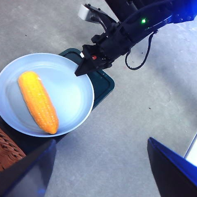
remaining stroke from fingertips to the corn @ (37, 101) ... 24 cm
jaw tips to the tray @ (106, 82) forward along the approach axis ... 37 cm
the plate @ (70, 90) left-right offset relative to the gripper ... 8 cm to the left
